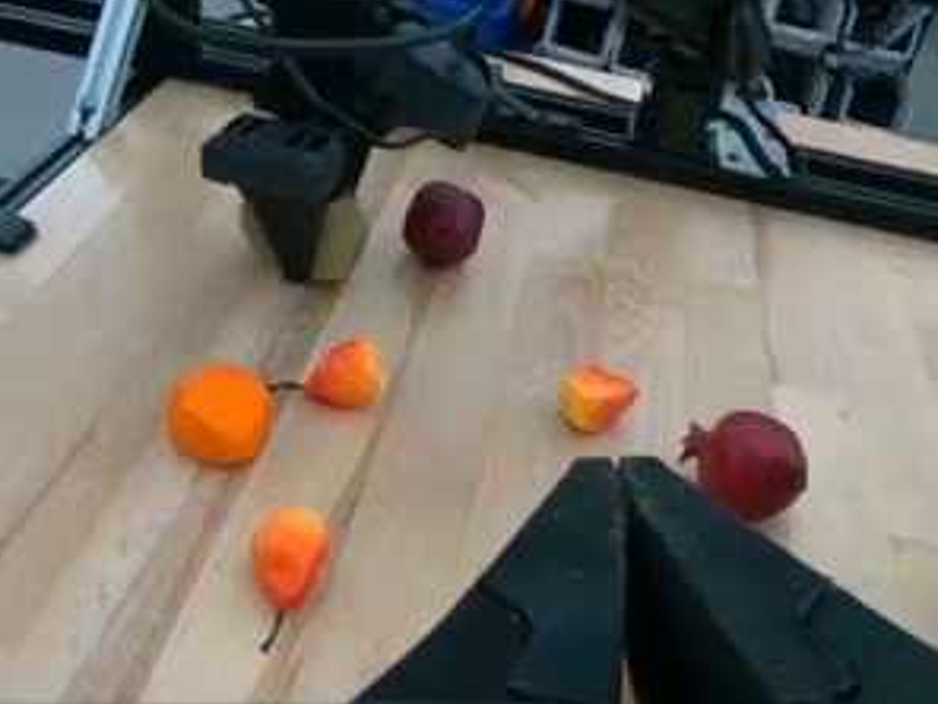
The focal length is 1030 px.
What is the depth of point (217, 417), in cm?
42.1
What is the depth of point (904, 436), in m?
0.530
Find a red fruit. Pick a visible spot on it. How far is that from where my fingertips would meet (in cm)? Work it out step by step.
Where the fingertips would meet: at (614, 500), depth: about 10.9 cm
Red fruit: at (749, 448), depth: about 44.3 cm
Forward = object depth - fingertip depth = 44.3 - 10.9 = 33.4 cm
Right of the fingertips: about 9.1 cm
Down from the fingertips: about 3.5 cm
Straight-line distance = sqrt(forward^2 + right^2 + down^2) = sqrt(33.4^2 + 9.1^2 + 3.5^2) = 34.8 cm
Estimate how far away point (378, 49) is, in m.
0.466
